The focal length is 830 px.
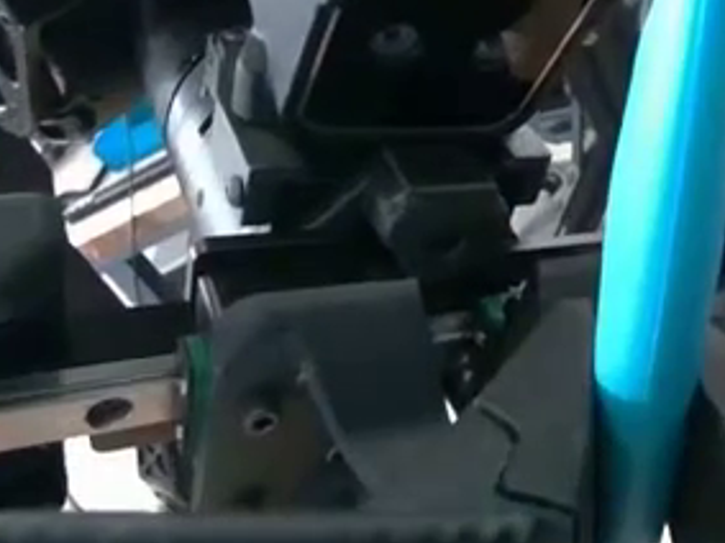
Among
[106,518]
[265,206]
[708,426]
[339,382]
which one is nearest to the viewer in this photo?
[106,518]

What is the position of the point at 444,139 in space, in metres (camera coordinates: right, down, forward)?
(0.015, -0.024, 0.153)

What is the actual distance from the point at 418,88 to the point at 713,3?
0.257ft

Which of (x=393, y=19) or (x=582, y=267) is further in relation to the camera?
(x=582, y=267)

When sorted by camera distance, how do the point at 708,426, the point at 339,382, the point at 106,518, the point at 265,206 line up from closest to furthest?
1. the point at 106,518
2. the point at 708,426
3. the point at 339,382
4. the point at 265,206

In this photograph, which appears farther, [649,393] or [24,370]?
[24,370]

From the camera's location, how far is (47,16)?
0.208 m

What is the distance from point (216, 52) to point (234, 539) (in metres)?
0.136

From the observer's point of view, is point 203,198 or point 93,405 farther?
point 203,198

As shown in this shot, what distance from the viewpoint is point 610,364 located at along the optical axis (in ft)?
0.254

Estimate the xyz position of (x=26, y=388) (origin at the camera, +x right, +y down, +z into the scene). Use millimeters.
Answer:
(-46, 16, 130)

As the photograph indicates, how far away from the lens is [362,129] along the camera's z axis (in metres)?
0.145

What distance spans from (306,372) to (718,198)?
2.62 inches

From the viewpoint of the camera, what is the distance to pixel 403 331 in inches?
4.94

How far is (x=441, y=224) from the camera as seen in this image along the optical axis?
0.484 ft

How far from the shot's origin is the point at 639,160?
2.83 inches

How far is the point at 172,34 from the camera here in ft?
0.617

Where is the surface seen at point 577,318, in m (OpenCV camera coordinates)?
(0.026, 0.006, 0.099)

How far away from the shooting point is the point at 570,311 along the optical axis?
0.101 metres

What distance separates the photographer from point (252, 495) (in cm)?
13.2

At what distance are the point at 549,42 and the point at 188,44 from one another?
0.081 metres

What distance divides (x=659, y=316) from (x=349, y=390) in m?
0.057

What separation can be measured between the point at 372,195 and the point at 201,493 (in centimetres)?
5.3
